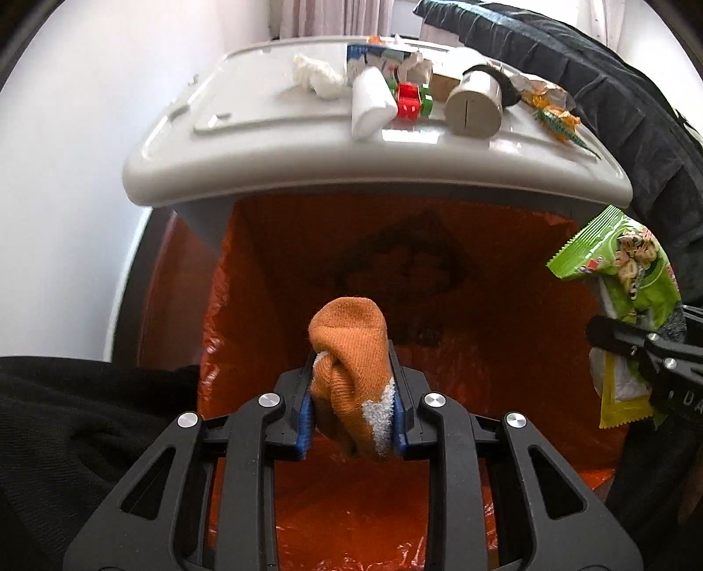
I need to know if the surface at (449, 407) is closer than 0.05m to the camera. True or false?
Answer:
False.
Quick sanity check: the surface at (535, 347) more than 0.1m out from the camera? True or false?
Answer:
True.
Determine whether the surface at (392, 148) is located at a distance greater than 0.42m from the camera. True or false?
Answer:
False.
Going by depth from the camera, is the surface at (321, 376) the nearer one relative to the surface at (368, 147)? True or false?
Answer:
True.
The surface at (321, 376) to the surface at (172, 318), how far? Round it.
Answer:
0.54m.
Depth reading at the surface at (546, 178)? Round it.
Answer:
0.19m.
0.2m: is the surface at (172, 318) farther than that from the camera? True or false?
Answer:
True.
